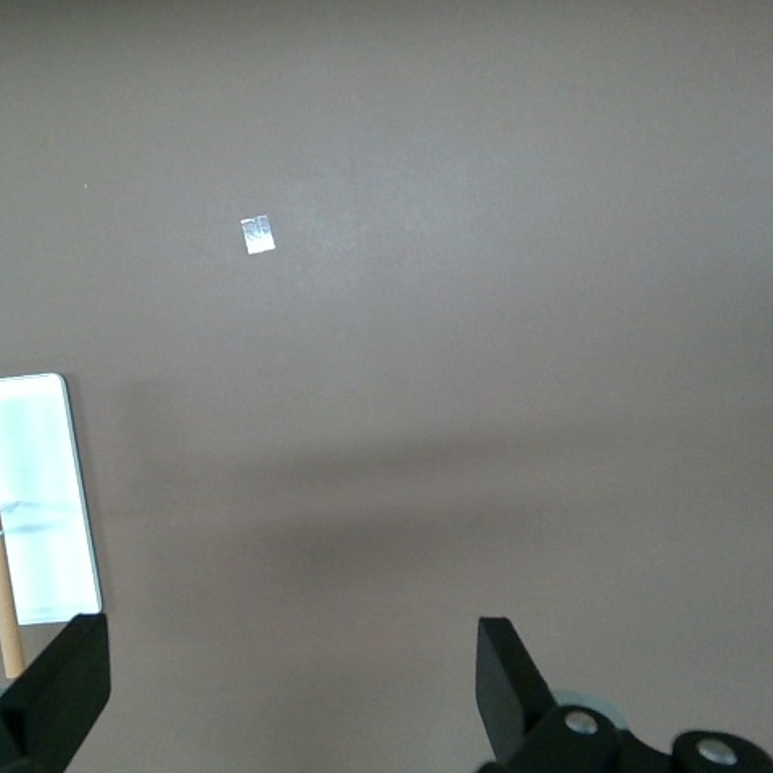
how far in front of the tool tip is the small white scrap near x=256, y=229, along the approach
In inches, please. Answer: 16.0 in.
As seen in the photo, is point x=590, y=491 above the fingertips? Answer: Yes.
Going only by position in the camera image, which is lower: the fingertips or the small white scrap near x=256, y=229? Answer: The fingertips.
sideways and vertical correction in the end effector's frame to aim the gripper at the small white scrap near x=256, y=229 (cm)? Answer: 6.0 cm left, 17.3 cm up.
